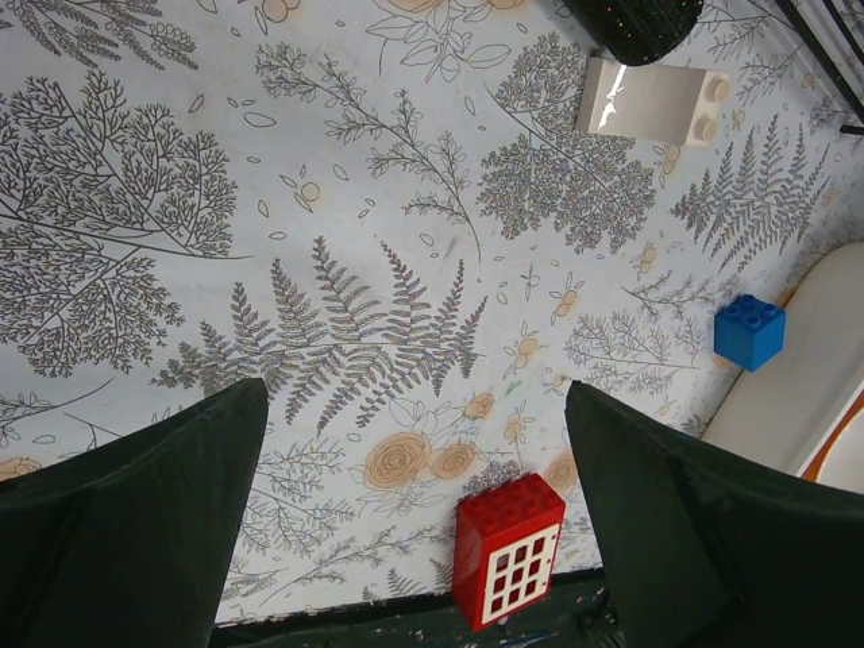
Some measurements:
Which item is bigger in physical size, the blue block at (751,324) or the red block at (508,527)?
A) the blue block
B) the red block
B) the red block
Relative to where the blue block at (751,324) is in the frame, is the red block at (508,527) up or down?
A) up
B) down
B) down
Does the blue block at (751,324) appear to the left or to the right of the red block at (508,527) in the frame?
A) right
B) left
A) right
